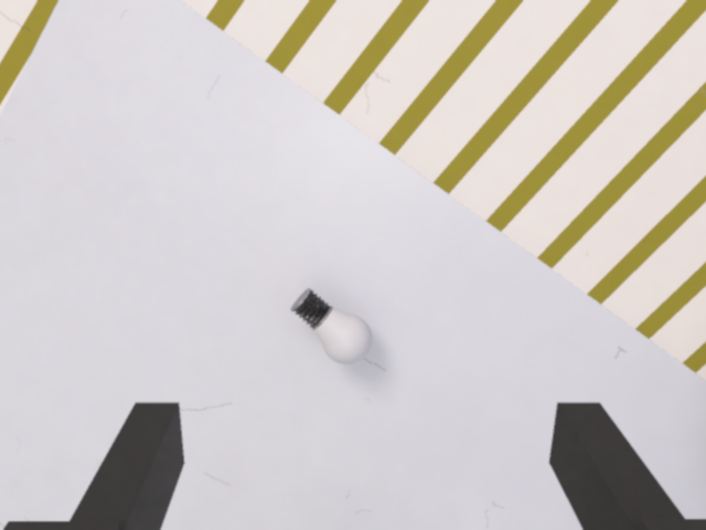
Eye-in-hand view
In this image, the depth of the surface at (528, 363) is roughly 26 centimetres.
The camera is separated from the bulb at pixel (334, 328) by 24 centimetres.
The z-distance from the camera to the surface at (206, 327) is 26 centimetres.
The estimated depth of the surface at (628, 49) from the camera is 23 centimetres.
